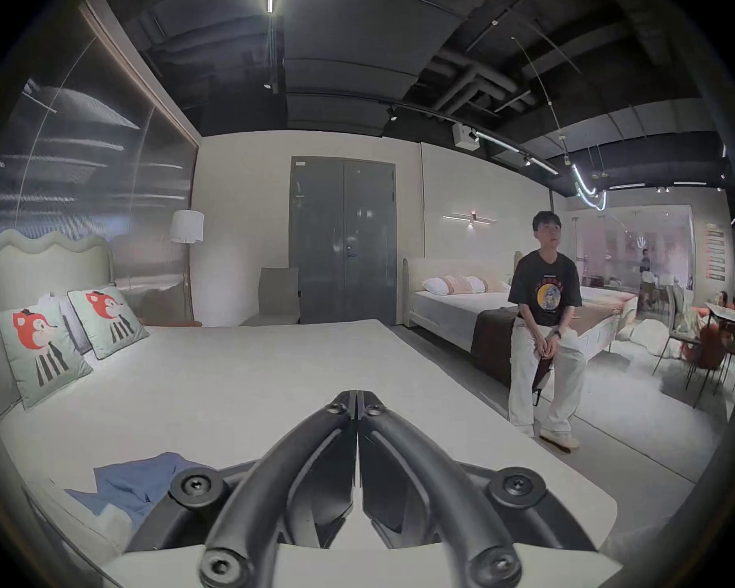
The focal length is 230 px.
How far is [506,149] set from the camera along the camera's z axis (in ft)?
9.77

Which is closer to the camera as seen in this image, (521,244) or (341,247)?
(341,247)

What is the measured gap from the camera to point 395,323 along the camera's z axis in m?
3.25

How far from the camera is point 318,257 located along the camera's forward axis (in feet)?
9.34

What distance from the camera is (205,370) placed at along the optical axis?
662mm

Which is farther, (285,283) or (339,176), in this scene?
(339,176)

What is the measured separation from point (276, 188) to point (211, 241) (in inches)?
42.31

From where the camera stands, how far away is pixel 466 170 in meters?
3.24

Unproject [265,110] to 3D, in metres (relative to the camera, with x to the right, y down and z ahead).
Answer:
(-1.425, -2.606, 2.341)

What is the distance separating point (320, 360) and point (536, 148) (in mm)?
4429

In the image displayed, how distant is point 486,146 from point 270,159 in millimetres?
3731

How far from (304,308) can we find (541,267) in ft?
8.48

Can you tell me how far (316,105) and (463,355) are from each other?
322.2 centimetres

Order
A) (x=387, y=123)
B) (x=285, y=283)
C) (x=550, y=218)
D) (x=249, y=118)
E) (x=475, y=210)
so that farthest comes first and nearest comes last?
(x=475, y=210) > (x=387, y=123) > (x=249, y=118) > (x=285, y=283) > (x=550, y=218)

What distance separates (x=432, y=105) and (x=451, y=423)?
4.07m

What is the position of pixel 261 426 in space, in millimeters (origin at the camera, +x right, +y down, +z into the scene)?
(-247, 309, 438)

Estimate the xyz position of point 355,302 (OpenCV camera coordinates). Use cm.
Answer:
(-16.4, 11.9, 305.6)

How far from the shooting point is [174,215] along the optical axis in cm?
161.9

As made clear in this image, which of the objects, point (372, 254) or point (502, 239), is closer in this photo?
point (372, 254)

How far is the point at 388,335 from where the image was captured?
1.16 meters

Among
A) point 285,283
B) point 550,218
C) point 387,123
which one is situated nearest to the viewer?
point 550,218

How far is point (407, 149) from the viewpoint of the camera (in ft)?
9.71

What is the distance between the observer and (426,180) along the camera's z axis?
3.08 metres
